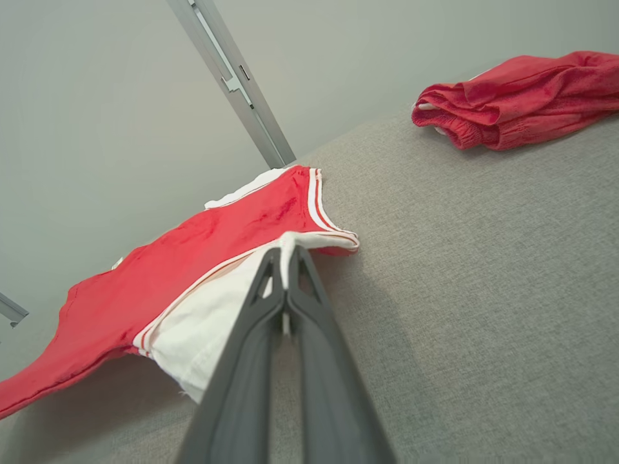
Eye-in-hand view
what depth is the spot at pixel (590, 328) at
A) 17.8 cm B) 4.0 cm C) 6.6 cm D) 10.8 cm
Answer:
A)
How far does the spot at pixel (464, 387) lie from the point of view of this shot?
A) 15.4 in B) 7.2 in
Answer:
B)
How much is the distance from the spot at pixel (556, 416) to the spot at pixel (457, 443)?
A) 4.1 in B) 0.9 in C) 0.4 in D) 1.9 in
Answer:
D)
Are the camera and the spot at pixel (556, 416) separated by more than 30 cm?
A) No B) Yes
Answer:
A)
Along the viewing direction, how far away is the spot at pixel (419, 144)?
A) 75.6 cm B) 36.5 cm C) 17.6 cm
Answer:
B)
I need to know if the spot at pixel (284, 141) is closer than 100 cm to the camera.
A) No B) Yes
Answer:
B)
